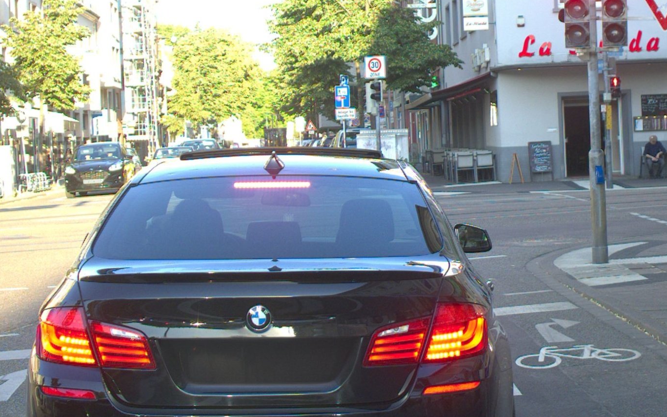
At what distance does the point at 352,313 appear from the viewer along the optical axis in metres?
5.60

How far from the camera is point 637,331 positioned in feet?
40.3

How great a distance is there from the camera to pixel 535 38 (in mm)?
46548

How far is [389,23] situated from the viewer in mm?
49449

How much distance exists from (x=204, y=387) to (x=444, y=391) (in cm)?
81

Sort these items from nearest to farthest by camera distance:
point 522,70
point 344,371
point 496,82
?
point 344,371 → point 522,70 → point 496,82

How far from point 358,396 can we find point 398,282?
41cm

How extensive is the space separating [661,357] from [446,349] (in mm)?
5433

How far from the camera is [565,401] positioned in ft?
31.4

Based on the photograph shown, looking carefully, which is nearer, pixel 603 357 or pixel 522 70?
pixel 603 357

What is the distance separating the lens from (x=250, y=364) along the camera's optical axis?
5.71m

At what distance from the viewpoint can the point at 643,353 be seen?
35.9 ft

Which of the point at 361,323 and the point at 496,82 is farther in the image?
the point at 496,82

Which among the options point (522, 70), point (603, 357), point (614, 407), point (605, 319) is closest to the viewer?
point (614, 407)

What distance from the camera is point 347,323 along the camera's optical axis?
5.65 metres

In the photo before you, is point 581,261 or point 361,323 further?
point 581,261

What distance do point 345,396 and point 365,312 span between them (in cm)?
30

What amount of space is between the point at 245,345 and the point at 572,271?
1228 cm

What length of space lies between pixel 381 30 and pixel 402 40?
1.34 metres

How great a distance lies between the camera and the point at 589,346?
38.1ft

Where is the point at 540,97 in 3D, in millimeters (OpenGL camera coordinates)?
(5798, 3074, -46583)

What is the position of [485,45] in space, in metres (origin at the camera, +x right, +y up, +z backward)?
(5.00, 5.31, -54.86)

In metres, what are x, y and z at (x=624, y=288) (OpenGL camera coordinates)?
(2.70, -0.74, -15.45)
